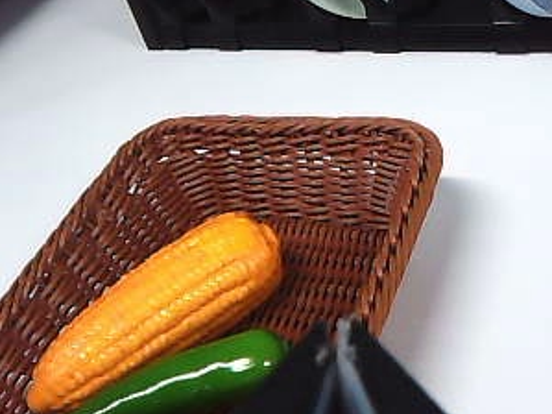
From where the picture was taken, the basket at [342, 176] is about 46.1 centimeters away.
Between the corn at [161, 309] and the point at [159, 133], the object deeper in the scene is the point at [159, 133].
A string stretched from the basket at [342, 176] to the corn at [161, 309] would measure 12.7 centimeters.
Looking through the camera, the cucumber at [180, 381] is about 38.1 centimeters away.
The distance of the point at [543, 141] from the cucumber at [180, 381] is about 27.0 centimeters.
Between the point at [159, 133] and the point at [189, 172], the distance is 2.9 centimeters.
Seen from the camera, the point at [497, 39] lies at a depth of 58.2 centimeters.
